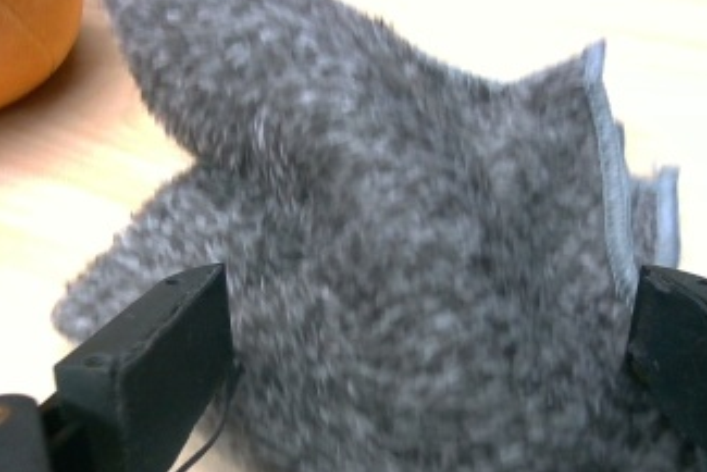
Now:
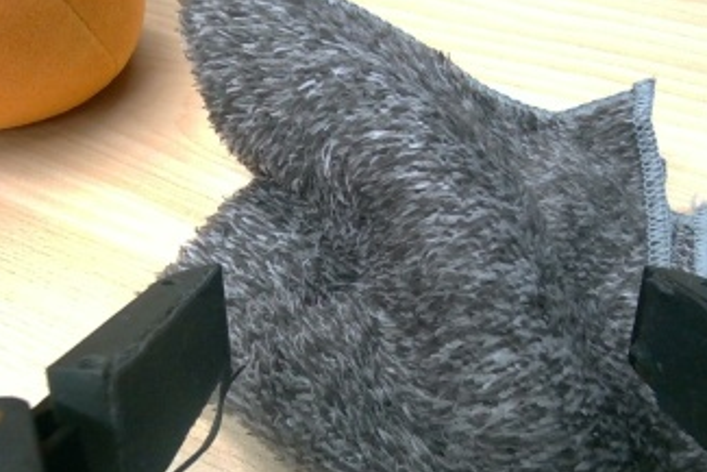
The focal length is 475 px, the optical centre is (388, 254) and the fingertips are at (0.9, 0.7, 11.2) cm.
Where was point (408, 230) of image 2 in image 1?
[345, 199]
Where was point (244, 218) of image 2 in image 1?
[182, 202]
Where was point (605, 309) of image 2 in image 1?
[563, 276]
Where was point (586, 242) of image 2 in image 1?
[539, 205]
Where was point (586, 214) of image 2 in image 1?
[539, 179]
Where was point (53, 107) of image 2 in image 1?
out of view
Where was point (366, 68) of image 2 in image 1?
[296, 33]
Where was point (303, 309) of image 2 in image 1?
[243, 290]
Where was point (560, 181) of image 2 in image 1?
[512, 149]
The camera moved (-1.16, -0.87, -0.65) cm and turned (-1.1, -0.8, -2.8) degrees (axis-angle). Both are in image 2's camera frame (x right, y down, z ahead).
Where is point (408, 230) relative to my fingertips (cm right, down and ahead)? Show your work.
Match in image 1: (345, 199)
Lens distortion: small
Corrected for the turn = (345, 199) rotated by (1.1, 0.8, 2.8) degrees = (355, 188)
Parallax in x = 355 − 408 = -53 px
Pixels from centre = 355 − 388 = -33 px
Depth = (focal length × move right − pixels from centre × move ahead) / parallax = (475 × (-1.16) − (-33) × (-0.65)) / (-53) = (-551 − 21.45) / (-53) = -572.45 / (-53) = 10.8 cm
Right of the camera = (x − centre x) × depth / focal length = (408 − 388) × 10.8 / 475 = 0.5 cm
Down from the camera = (y − centre y) × depth / focal length = (230 − 254) × 10.8 / 475 = -0.5 cm
Offset = (right, down, depth) − fingertips = (0.5, -0.5, 10.8) − (0.9, 0.7, 11.2) = (-0.4, -1.2, -0.4) cm
Between the fingers? maybe
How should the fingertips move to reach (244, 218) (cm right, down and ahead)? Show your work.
Match in image 1: (182, 202)
Lens distortion: small
Corrected for the turn = (182, 202) rotated by (1.1, 0.8, 2.8) degrees = (192, 183)
Parallax in x = 192 − 244 = -52 px
Pixels from centre = 192 − 388 = -196 px
Depth = (focal length × move right − pixels from centre × move ahead) / parallax = (475 × (-1.16) − (-196) × (-0.65)) / (-52) = (-551 − 127.4) / (-52) = -678.4 / (-52) = 13.0 cm
Right of the camera = (x − centre x) × depth / focal length = (244 − 388) × 13.0 / 475 = -3.9 cm
Down from the camera = (y − centre y) × depth / focal length = (218 − 254) × 13.0 / 475 = -1.0 cm
Offset = (right, down, depth) − fingertips = (-3.9, -1.0, 13.0) − (0.9, 0.7, 11.2) = (-4.8, -1.7, 1.8) cm
Between the fingers? no
